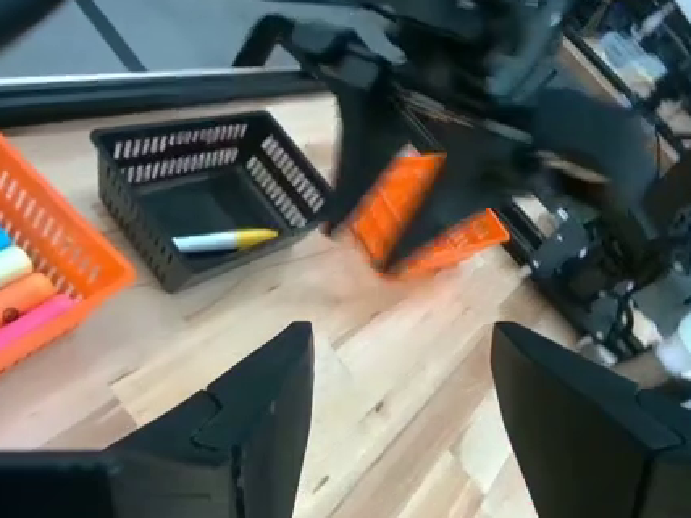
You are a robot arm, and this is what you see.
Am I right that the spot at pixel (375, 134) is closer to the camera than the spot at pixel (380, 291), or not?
yes
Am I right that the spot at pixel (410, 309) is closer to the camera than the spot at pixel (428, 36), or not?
no
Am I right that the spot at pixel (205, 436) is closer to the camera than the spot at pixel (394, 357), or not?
yes
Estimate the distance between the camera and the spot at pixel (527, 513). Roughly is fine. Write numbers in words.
sixteen inches
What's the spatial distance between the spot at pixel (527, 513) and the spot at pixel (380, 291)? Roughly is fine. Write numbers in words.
eight inches
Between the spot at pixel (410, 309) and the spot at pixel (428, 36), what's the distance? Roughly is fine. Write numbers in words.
eleven inches
